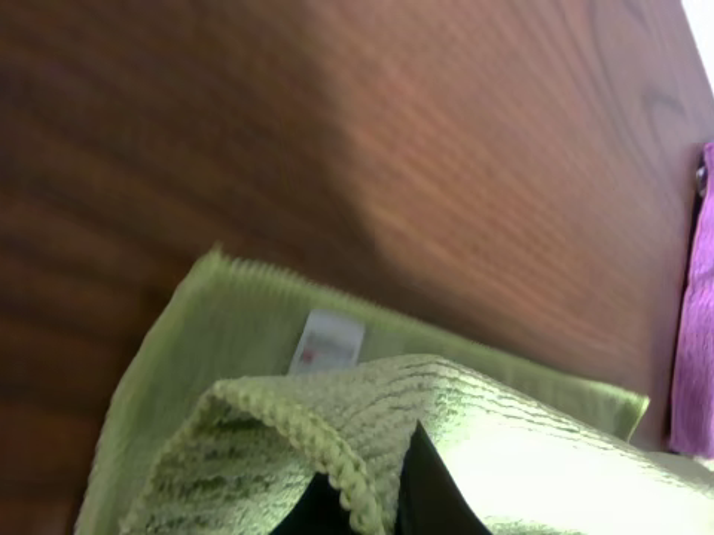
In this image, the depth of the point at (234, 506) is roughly 10.5 centimetres.
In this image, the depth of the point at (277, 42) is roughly 11.6 centimetres.
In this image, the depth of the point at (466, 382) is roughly 12.6 centimetres.
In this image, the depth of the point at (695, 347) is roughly 40.4 centimetres.
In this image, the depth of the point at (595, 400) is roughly 27.2 centimetres.
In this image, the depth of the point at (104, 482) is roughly 9.3 centimetres.
